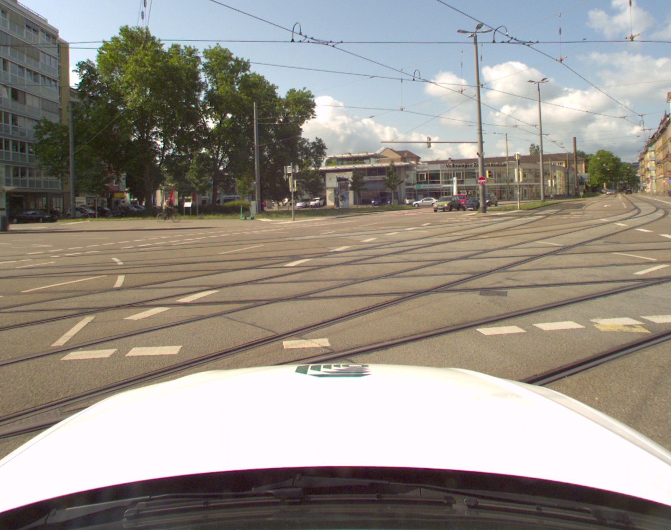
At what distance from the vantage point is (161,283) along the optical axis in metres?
8.89

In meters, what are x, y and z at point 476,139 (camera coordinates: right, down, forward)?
(10.70, -9.46, 33.34)

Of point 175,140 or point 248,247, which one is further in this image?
point 175,140

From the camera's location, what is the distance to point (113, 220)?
132ft

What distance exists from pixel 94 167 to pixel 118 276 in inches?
1542

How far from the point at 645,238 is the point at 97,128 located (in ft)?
151

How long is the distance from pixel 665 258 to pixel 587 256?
144 cm

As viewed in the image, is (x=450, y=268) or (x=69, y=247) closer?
(x=450, y=268)

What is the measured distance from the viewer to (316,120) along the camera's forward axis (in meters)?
62.2

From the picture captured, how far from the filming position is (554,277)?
8.10m

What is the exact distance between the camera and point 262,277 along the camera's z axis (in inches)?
363

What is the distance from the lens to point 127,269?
11.0 metres

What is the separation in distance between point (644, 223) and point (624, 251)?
11.0 metres

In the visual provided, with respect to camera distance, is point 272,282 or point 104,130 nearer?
point 272,282

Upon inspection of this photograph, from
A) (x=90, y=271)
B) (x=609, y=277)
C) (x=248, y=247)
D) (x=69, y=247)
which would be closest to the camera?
(x=609, y=277)

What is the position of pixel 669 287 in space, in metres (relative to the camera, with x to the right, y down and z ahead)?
(5.01, 0.30, 6.99)

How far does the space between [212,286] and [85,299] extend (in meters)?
2.08

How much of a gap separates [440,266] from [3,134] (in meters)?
51.1

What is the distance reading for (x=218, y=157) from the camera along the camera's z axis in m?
50.2

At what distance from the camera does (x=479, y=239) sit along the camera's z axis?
15277 mm

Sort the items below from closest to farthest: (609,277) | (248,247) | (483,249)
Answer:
(609,277) < (483,249) < (248,247)

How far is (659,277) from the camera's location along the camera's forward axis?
777 centimetres

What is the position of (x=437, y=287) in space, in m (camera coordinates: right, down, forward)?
(1.69, 0.34, 7.67)
